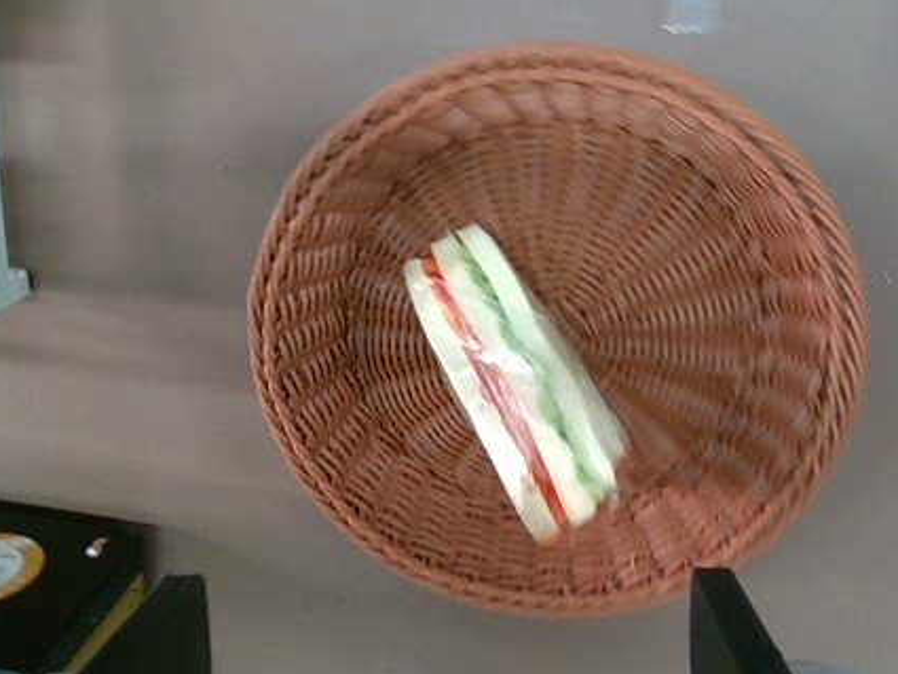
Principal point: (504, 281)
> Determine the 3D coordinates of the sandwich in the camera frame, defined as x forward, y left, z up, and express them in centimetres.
(35.8, -0.3, -5.5)
